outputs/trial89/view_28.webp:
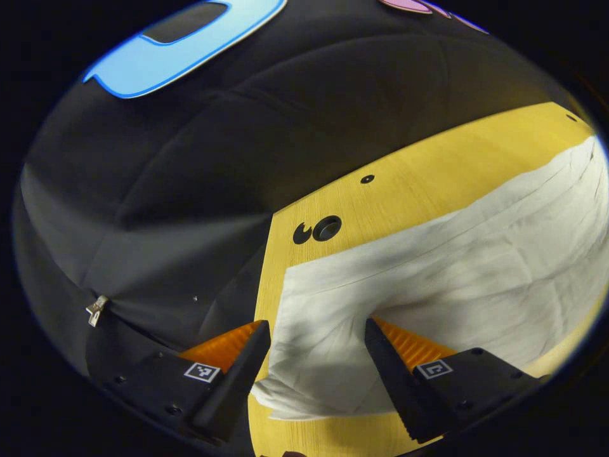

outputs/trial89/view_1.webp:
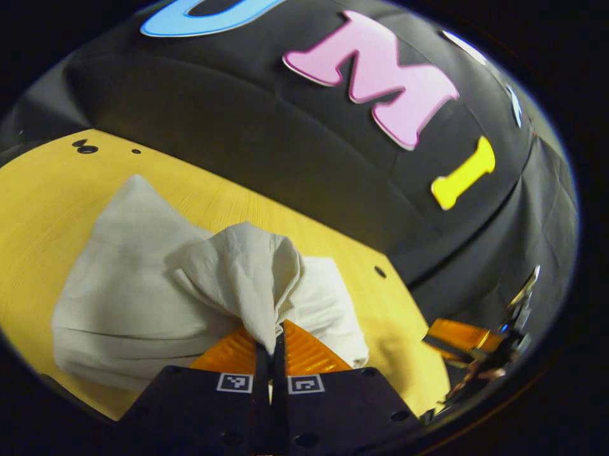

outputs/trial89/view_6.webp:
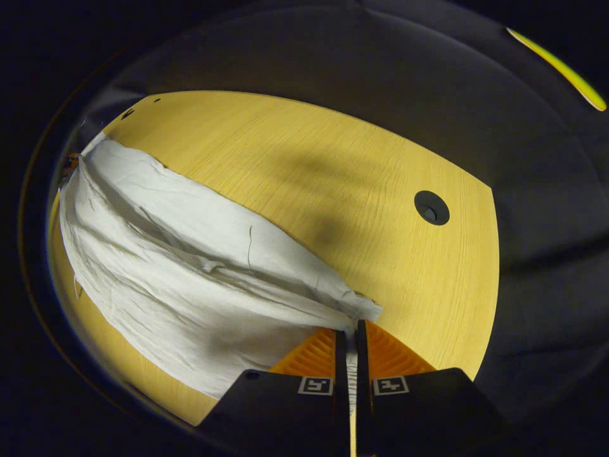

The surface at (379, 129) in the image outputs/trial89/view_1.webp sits 29.2 cm from the camera.
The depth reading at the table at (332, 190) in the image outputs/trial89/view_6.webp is 21.2 cm.
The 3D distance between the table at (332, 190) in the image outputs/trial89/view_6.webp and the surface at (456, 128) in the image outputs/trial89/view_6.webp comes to 24.9 cm.
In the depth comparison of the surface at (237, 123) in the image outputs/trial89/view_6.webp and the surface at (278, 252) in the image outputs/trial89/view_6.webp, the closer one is the surface at (278, 252) in the image outputs/trial89/view_6.webp.
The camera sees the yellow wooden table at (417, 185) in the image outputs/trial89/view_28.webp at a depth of 26.7 cm.
